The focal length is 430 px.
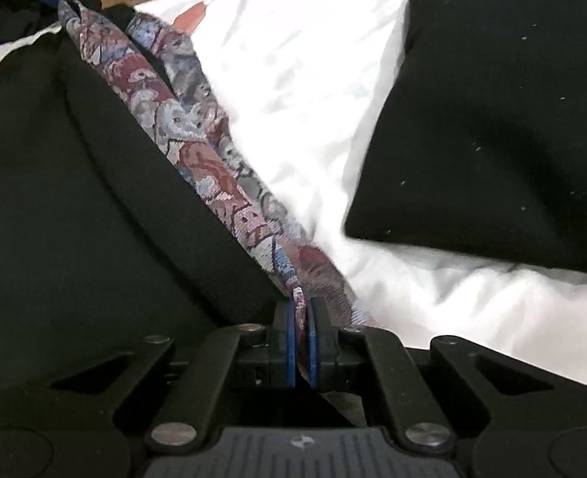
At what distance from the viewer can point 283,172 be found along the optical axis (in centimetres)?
23.4

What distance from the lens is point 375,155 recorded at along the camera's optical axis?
0.651 feet

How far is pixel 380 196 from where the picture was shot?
0.190 m

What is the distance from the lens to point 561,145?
14.7 centimetres

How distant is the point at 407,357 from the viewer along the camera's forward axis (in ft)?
0.278

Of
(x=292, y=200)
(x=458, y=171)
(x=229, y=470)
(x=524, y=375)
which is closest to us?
(x=229, y=470)

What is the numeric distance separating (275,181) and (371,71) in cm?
10.3

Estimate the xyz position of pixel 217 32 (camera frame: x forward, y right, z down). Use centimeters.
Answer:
(32.1, -6.4, -16.7)

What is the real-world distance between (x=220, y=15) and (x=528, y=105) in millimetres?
272

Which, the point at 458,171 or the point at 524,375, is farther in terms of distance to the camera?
the point at 458,171

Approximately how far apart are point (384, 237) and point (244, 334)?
106 millimetres

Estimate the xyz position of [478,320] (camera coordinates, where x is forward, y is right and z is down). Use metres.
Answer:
(0.165, 0.076, 0.034)

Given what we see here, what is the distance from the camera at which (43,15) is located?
0.488 m

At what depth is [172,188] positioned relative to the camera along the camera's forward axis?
0.579 feet

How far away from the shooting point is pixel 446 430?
0.190 feet

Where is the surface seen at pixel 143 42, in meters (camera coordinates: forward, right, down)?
(0.314, -0.125, -0.158)

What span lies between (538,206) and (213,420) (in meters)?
0.150

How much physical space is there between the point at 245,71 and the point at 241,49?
0.085 feet

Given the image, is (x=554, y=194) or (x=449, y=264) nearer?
(x=554, y=194)

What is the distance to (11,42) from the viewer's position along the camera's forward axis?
0.472 metres

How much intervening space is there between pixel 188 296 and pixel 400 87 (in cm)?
14.4

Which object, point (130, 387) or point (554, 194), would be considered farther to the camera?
point (554, 194)

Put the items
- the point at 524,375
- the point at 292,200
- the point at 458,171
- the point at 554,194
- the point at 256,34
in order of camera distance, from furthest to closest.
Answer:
the point at 256,34 → the point at 292,200 → the point at 458,171 → the point at 554,194 → the point at 524,375
